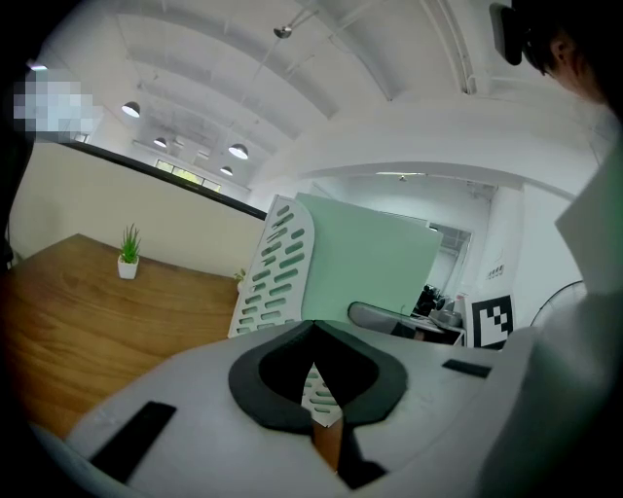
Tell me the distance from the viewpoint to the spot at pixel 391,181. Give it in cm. About 284.5 centimeters.
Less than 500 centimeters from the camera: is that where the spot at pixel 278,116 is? Yes.
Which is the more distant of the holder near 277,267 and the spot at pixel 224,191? The more distant is the spot at pixel 224,191.
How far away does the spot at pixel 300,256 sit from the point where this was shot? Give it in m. It's 0.203 meters away.
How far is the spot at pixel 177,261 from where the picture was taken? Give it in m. Estimated at 0.391 meters.
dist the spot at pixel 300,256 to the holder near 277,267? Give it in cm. 4.3 centimeters
